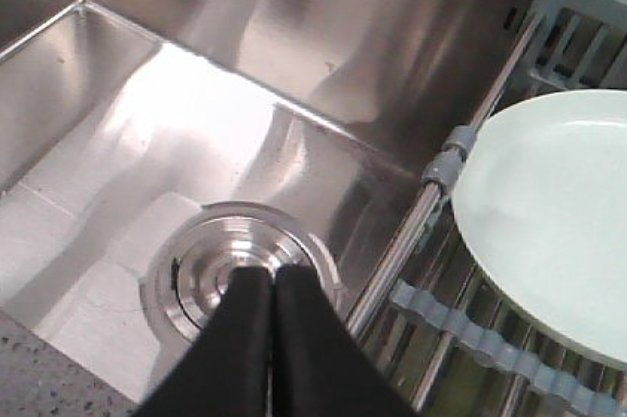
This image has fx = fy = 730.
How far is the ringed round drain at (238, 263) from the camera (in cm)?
51.1
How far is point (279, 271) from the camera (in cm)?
11.5
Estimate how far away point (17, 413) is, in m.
0.21
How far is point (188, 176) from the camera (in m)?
0.56
